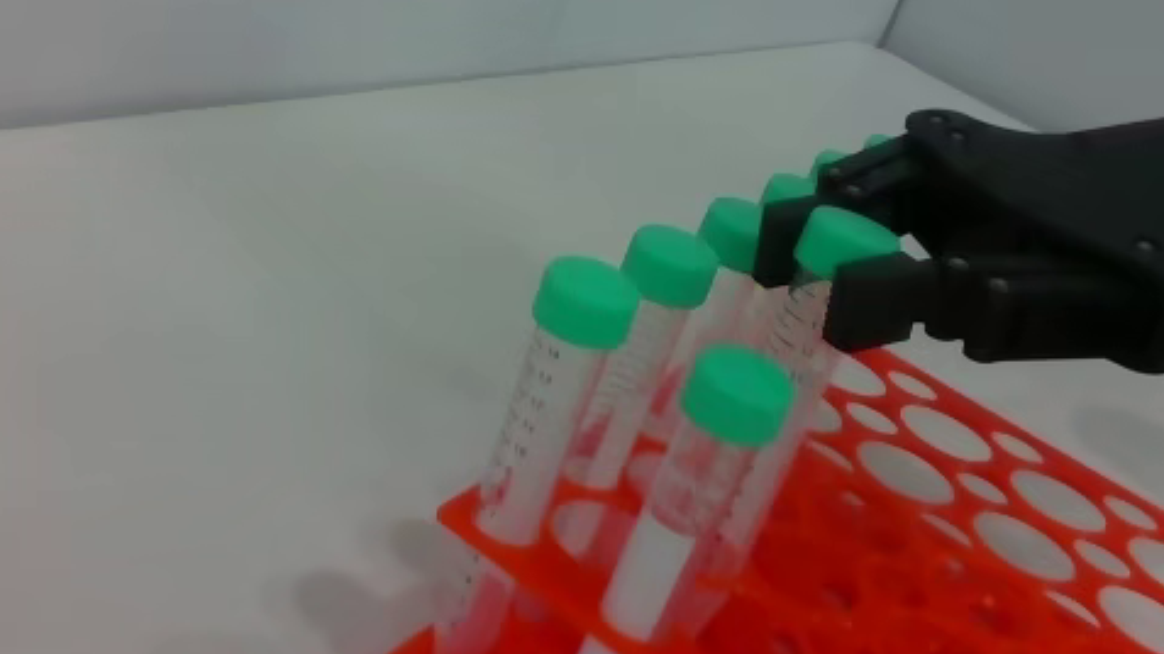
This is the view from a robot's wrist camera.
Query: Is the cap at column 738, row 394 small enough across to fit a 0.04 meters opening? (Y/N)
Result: Y
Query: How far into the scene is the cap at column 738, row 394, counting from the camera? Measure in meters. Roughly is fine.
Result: About 0.29 meters
